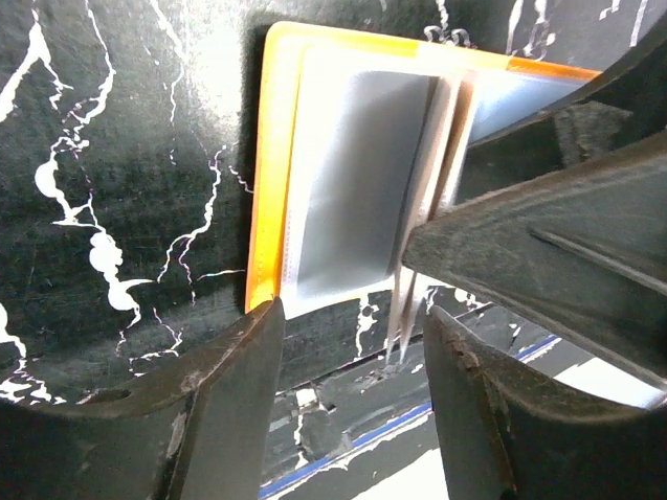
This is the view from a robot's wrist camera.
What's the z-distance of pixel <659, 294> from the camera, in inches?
About 4.5 inches from the camera.
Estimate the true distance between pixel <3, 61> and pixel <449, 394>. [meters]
Roughly 0.127 meters.
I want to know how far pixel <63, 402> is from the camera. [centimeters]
Its depth is about 15.2 centimeters.
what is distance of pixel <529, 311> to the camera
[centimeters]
12.3 centimeters or so.
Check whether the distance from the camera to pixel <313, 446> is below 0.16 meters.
no
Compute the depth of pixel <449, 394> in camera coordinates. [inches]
Roughly 4.2 inches.
